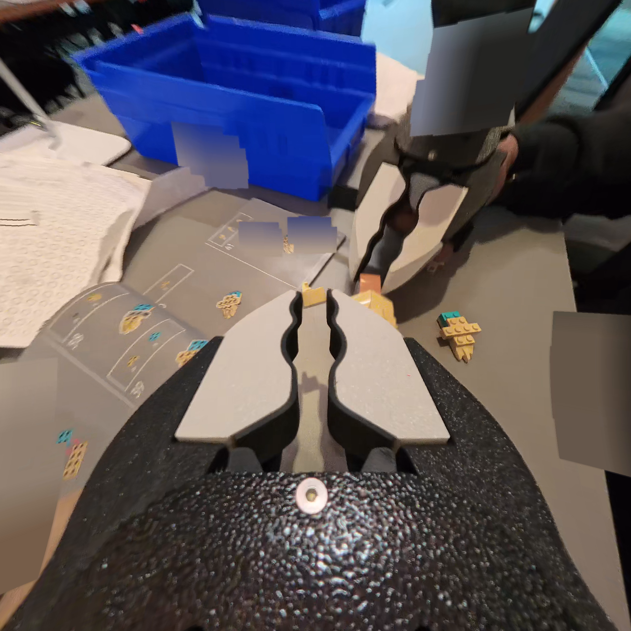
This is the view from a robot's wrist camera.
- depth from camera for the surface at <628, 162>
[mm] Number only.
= 261
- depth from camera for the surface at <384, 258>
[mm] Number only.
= 284
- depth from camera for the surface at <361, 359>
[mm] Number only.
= 85
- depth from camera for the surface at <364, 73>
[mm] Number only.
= 361
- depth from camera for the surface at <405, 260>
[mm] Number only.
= 197
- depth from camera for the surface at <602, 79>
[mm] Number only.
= 2603
